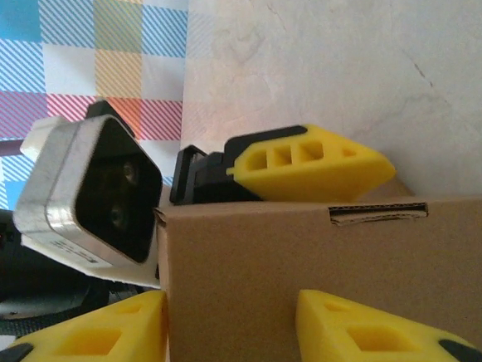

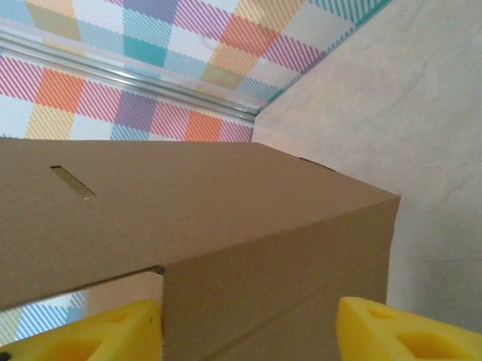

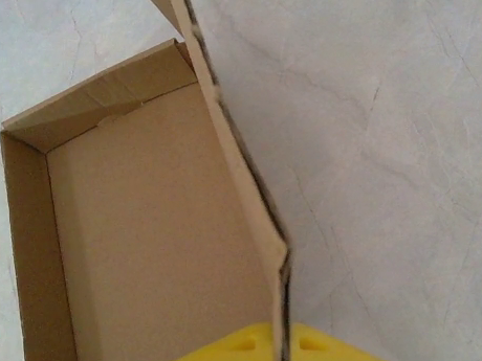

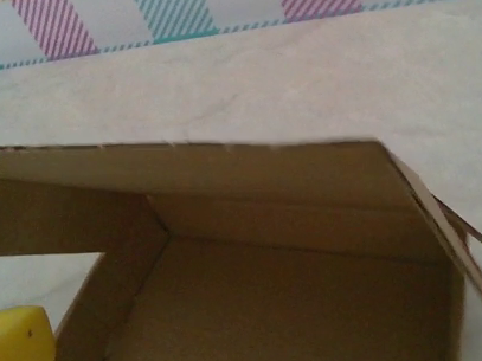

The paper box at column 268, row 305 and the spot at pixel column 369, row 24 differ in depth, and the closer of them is the paper box at column 268, row 305.
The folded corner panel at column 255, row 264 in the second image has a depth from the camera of twelve centimetres.
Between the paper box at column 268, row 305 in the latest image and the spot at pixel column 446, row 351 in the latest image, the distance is ten centimetres.
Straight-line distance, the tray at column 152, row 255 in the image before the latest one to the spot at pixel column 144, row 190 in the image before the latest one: five centimetres.
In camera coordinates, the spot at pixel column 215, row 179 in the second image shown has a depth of eighteen centimetres.
